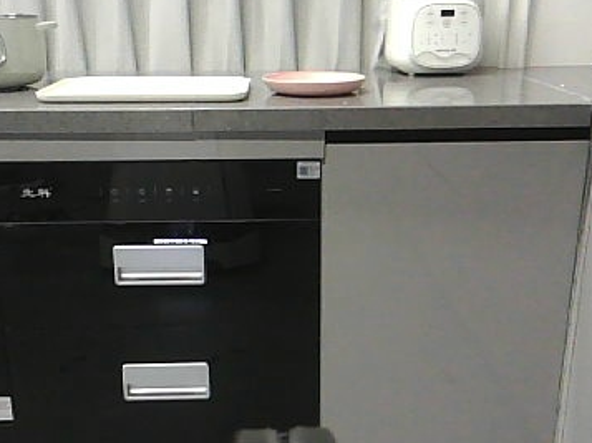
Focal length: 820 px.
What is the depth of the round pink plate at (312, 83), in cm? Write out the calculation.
True size ≈ 17.7 cm
Endpoints: (266, 83), (362, 83)
Apparent size = 362 − 266 = 96 px
Distance = focal length × true size / apparent size = 820 × 17.7 / 96 = 151.2 cm
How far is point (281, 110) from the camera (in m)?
1.384
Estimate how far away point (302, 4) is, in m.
1.949
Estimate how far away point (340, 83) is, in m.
1.484
